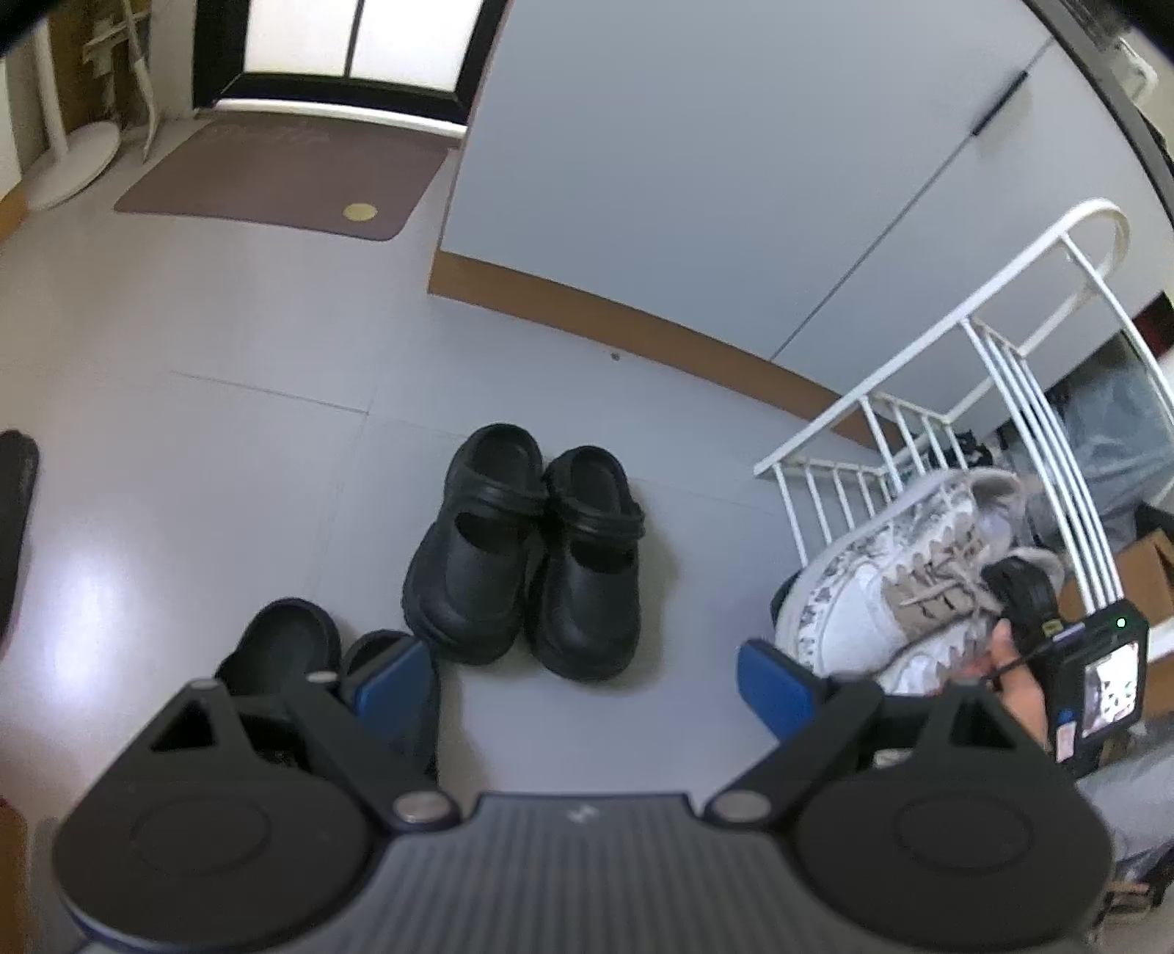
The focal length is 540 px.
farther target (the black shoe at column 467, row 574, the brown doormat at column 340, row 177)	brown doormat
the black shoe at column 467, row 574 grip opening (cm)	9.4
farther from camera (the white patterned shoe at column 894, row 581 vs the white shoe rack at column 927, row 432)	white shoe rack
